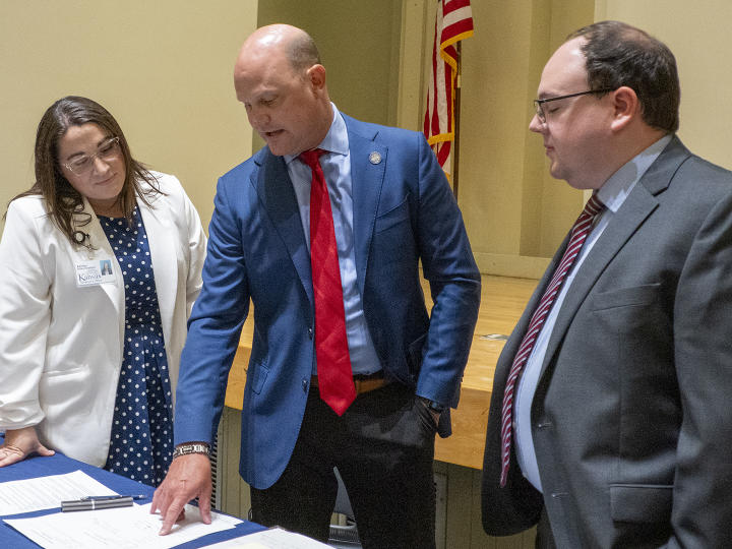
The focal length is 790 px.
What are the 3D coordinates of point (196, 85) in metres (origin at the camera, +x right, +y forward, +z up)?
(-1.12, 5.16, 1.25)

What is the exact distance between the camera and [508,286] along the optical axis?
5.64 meters

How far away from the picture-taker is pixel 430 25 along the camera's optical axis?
6898mm

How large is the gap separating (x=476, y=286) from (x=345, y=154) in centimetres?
38

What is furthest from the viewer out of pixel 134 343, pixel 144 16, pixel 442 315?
pixel 144 16

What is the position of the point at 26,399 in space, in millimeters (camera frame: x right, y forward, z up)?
(-785, 1783, -289)

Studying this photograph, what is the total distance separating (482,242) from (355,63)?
2.17 metres

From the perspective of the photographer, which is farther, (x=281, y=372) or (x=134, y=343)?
(x=134, y=343)

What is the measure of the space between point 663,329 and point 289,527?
0.91m

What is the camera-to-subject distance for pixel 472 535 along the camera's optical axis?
2.26 meters

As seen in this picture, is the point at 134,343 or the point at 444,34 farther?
the point at 444,34

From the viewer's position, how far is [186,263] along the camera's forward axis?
2.07 metres

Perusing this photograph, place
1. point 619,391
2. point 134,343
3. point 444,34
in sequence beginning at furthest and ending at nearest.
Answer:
point 444,34 → point 134,343 → point 619,391

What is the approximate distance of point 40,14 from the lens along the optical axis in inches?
175

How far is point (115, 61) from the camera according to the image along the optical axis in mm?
4782

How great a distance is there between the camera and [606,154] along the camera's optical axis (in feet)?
3.79

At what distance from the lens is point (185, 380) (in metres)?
1.52

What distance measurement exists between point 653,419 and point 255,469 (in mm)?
862

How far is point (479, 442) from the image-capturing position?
2.15m

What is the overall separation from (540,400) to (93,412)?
118 centimetres

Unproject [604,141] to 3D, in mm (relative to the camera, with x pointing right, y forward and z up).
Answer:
(341, 1146, 190)

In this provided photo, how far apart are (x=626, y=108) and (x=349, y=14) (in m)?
6.53
